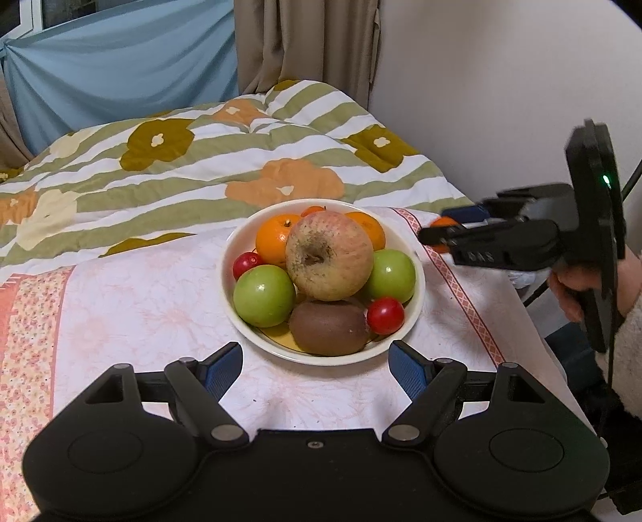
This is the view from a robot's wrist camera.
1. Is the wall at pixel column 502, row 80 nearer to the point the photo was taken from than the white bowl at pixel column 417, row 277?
No
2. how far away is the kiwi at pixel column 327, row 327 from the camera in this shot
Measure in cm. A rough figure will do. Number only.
23
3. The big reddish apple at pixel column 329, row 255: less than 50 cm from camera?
Yes
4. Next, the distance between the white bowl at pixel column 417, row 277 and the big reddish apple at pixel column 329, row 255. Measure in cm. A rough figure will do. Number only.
11
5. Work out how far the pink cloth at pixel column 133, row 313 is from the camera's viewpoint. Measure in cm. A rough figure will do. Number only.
27
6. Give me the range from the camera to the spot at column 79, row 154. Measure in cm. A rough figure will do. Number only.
75
